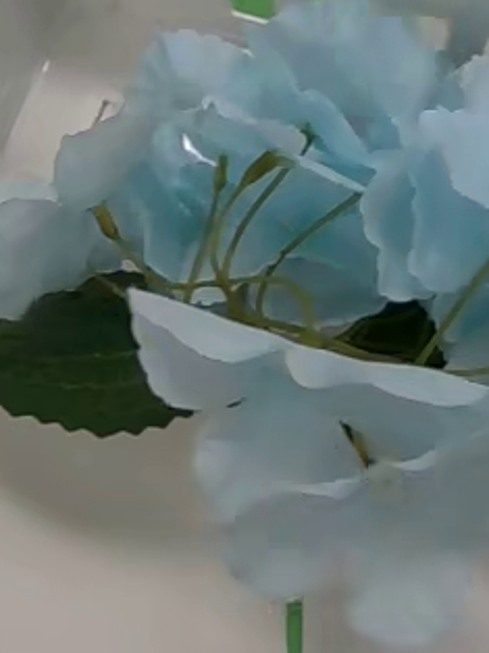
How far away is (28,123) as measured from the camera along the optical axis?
264mm

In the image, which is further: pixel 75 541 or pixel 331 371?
pixel 75 541

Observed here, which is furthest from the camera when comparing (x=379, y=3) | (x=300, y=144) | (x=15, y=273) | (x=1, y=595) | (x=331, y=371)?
(x=1, y=595)

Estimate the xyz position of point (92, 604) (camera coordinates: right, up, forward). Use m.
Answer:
(-0.044, -0.080, 0.232)

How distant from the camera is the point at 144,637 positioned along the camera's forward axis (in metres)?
0.23

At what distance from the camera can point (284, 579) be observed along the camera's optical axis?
13.7cm

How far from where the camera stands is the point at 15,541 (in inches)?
9.40

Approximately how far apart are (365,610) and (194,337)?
5.6 cm

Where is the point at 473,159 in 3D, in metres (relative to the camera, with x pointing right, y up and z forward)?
(0.043, 0.031, 0.154)

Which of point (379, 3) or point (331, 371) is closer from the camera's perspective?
point (331, 371)

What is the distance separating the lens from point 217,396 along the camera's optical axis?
0.14 metres

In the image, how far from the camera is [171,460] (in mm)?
237

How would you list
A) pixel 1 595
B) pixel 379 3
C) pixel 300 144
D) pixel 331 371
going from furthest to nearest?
pixel 1 595 → pixel 379 3 → pixel 300 144 → pixel 331 371

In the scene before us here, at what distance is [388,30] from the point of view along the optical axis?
164mm

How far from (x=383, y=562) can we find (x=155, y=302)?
0.06m

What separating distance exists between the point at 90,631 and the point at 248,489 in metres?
0.12

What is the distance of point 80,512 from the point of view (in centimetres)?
23.8

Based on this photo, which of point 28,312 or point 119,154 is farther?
point 28,312

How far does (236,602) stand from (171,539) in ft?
0.08

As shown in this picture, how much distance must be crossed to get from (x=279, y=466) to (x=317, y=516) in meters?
0.01

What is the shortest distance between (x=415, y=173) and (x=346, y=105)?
0.076ft

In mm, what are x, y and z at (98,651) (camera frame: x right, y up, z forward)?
(-42, -93, 229)

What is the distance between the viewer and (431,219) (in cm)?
14.9
